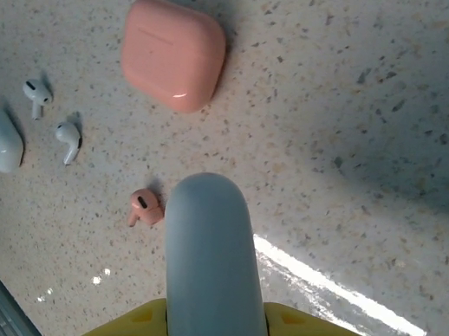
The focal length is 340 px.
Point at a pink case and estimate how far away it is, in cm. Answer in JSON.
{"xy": [173, 45], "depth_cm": 14.7}
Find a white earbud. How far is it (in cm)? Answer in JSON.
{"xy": [36, 92], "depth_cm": 25.5}
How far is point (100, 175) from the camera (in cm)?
23.8
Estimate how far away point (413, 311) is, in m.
0.123
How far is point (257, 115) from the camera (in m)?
0.151
